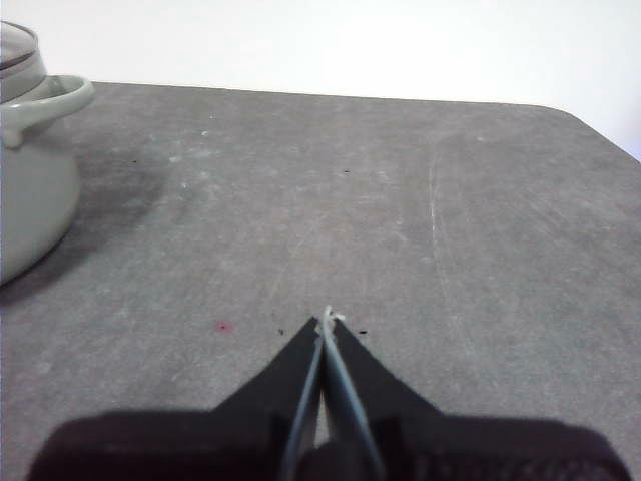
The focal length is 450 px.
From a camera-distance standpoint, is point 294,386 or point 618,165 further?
point 618,165

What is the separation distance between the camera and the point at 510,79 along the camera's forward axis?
68.8 cm

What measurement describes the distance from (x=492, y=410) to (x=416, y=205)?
0.736 ft

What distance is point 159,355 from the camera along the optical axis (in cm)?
26.5

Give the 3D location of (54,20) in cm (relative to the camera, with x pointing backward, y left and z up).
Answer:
(-65.2, 39.6, 31.6)

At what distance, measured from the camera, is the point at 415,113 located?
2.203 feet

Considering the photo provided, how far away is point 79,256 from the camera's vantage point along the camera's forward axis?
0.34 metres

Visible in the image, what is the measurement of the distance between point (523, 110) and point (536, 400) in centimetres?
57.4

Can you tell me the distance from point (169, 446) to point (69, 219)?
330 millimetres

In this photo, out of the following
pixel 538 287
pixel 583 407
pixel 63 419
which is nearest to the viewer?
pixel 63 419

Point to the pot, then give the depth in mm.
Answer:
(30, 190), 285 mm

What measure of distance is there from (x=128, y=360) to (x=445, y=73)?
606 millimetres

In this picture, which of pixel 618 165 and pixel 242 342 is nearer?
pixel 242 342

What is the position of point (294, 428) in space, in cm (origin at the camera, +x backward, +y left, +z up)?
(-7.9, 0.6, -3.3)

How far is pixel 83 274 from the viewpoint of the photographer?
0.32 m

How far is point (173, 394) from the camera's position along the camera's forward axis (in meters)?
0.24

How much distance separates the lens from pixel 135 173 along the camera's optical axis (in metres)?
0.45

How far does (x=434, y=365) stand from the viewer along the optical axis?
27.2 centimetres
